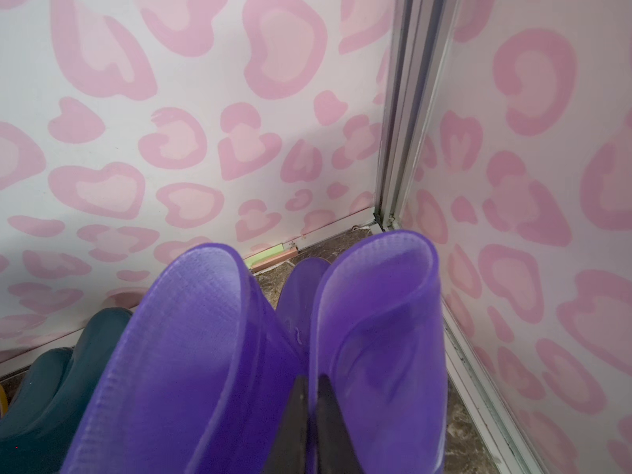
<question>How far away does the surface at (448, 453) sit from the point where this was shot (inches)? Format: JSON</question>
<answer>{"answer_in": 11.0}</answer>
<question>Q: distance between the surface at (366, 91) and the surface at (140, 213) (inches)? Format: JSON</question>
<answer>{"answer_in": 10.4}</answer>
<question>I'd like to know how much farther the surface at (140, 279) is than the surface at (148, 118) from where the camera is. Give it in inches. Format: JSON</question>
<answer>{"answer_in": 6.3}</answer>
